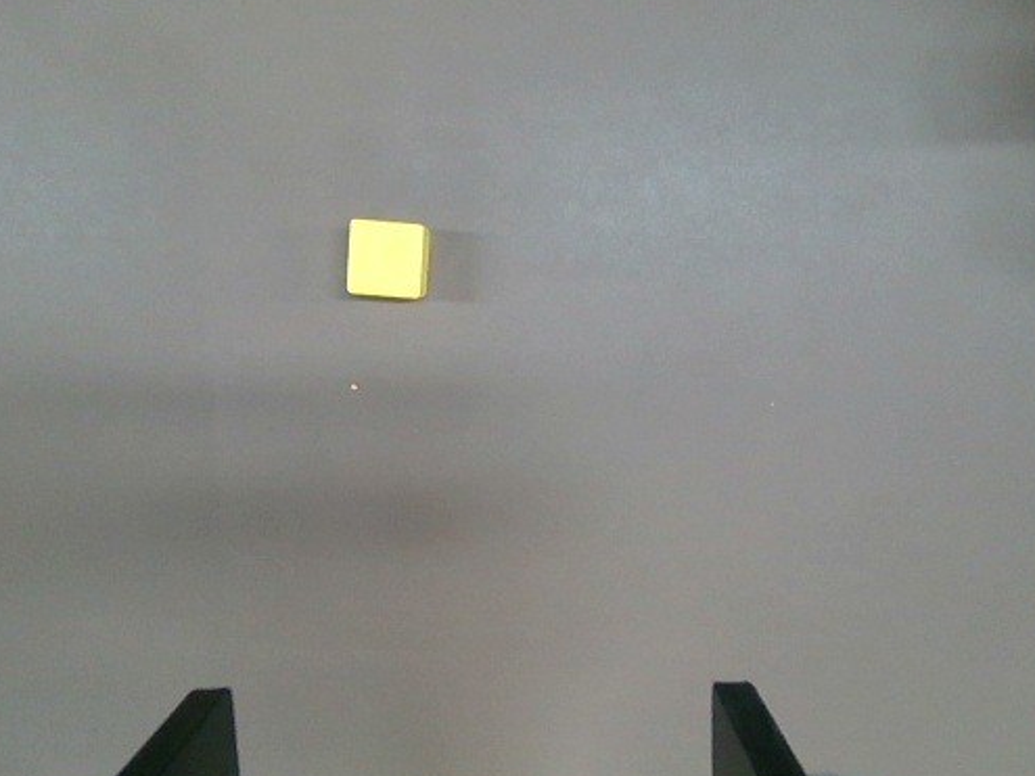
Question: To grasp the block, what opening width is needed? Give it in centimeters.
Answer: 5.2

